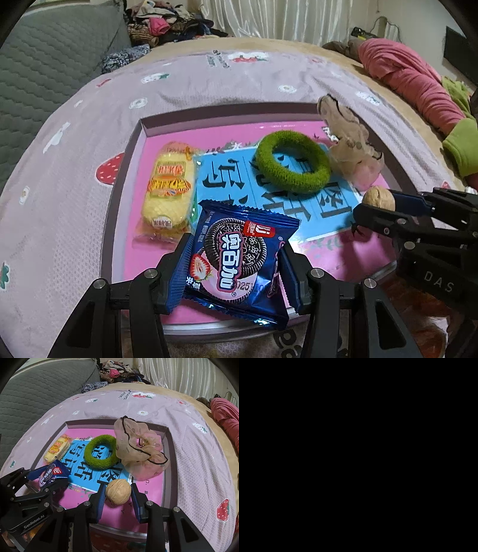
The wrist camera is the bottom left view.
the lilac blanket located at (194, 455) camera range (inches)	6.5
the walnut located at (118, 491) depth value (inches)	3.9
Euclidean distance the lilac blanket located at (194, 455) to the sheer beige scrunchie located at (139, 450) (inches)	6.2
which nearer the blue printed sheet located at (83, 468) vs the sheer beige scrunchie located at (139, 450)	sheer beige scrunchie
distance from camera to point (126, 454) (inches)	5.2
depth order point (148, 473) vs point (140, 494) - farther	point (148, 473)
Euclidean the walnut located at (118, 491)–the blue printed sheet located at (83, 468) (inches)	3.9
